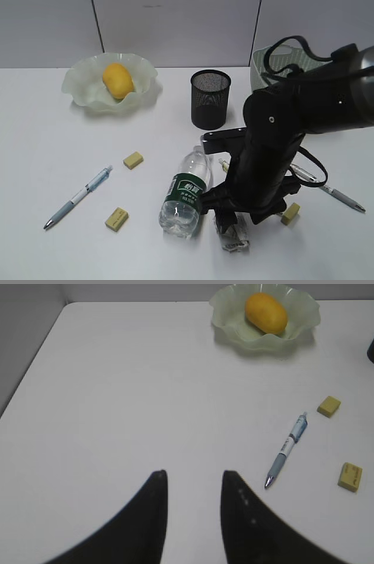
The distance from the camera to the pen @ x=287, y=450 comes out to 407 millimetres.
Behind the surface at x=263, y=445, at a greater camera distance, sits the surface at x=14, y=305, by 80 millimetres.
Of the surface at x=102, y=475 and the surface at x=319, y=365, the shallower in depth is the surface at x=102, y=475.
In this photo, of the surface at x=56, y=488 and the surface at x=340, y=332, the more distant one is the surface at x=340, y=332.
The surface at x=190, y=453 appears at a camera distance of 416 millimetres.
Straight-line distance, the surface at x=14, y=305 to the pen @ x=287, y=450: 508 millimetres.
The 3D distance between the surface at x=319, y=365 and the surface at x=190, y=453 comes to 300 millimetres.
